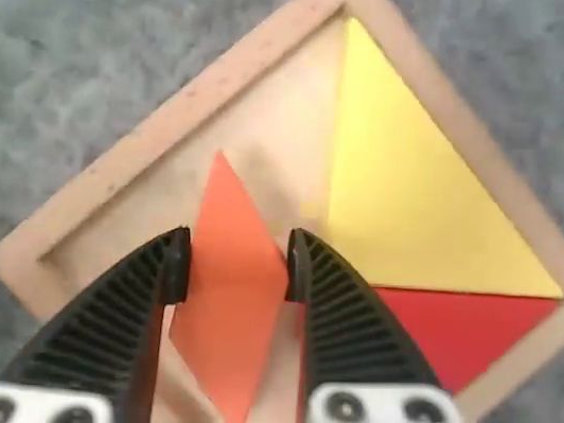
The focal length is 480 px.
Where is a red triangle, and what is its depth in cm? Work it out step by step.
Location: (472, 333)
Opposite edges: (458, 393), (465, 293)
Size in pixels = √((465 - 458)² + (393 - 293)²) = 100 px
True size ≈ 2.8 cm
Distance from the camera = focal length · true size / size in pixels = 480 · 2.8 / 100 = 13.4 cm
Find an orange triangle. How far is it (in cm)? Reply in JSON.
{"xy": [239, 322], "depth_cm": 12.0}
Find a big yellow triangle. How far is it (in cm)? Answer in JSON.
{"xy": [412, 199], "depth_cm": 13.1}
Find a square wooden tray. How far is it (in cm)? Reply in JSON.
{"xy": [157, 121], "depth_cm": 12.8}
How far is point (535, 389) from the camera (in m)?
0.145
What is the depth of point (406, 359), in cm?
8.5
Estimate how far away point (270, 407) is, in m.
0.139
